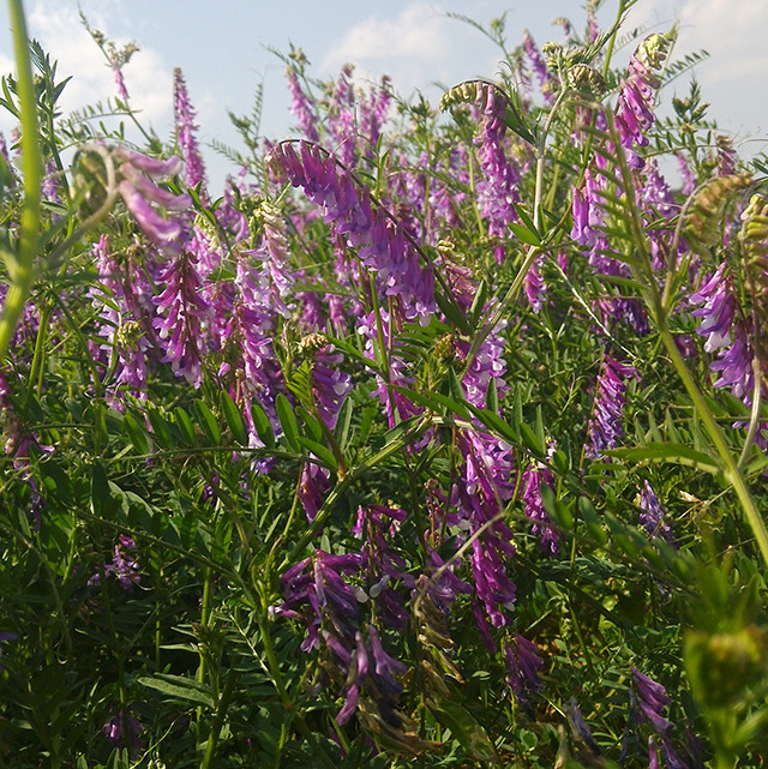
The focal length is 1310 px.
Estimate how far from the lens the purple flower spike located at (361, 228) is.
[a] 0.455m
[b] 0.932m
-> a
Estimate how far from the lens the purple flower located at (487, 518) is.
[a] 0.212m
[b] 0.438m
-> b
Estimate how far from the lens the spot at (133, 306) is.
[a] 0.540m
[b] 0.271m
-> a
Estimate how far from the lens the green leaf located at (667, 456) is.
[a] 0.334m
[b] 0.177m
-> a
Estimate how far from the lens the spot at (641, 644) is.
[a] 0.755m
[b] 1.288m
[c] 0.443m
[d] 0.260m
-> c
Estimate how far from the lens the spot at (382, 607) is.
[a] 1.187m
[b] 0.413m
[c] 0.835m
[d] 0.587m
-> b
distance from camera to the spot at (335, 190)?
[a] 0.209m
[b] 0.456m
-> b
